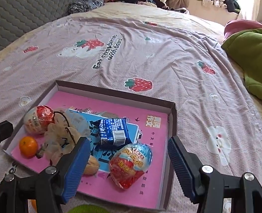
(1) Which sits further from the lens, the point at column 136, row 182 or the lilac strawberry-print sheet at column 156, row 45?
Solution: the lilac strawberry-print sheet at column 156, row 45
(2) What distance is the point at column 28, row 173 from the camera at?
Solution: 21 centimetres
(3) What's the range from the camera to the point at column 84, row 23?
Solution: 71 centimetres
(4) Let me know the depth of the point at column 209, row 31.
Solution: 90 centimetres
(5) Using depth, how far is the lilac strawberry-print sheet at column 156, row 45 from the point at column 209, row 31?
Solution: 64 centimetres
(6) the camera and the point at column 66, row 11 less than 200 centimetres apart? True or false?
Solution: true
